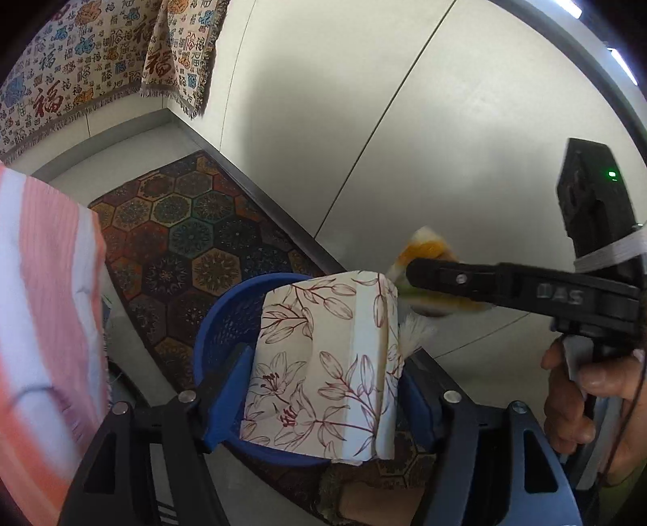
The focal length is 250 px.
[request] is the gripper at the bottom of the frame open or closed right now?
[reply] open, jaws spread apart
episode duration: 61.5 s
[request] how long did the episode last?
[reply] 61.5 s
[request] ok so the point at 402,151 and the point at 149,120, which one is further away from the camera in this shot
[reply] point at 149,120
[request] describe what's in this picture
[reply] A gripper's dark jaws are around a floral-patterned item over a blue basket on a patterned mat, with pale panels behind, a striped cloth on the left and a hand holding a black device on the right.
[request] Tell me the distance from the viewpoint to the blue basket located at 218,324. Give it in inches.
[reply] 11.9
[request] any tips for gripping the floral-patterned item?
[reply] grip the sides gently, don't crush it
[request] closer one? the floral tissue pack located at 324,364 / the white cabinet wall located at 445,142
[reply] floral tissue pack
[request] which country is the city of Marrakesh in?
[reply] Marrakesh is in Morocco.
